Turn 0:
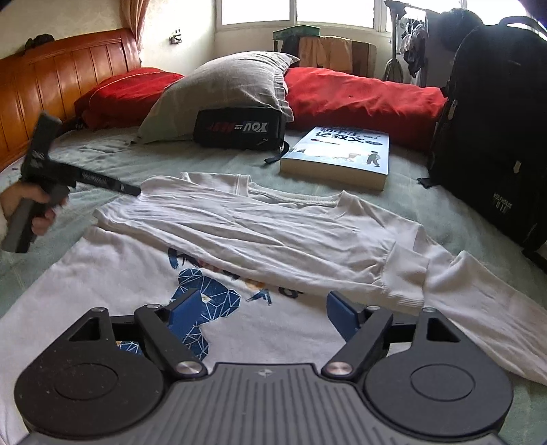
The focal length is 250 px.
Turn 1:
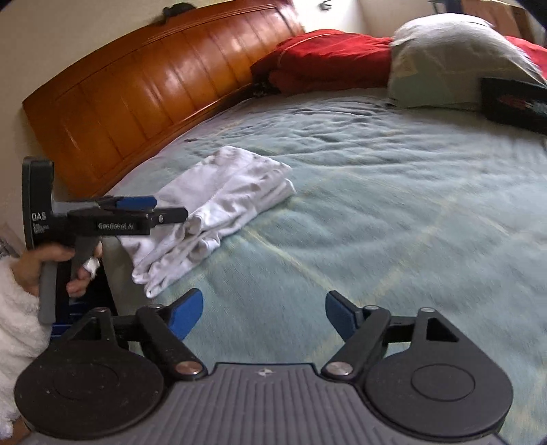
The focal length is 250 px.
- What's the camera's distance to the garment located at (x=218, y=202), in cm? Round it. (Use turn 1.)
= 33
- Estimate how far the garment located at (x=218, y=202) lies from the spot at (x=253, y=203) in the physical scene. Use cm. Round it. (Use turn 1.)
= 5
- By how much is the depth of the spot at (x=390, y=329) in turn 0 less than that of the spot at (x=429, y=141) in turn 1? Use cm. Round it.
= 25
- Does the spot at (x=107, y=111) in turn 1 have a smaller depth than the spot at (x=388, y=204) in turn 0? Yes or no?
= no
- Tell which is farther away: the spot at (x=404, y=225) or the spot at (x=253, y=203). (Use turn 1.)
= spot at (x=253, y=203)
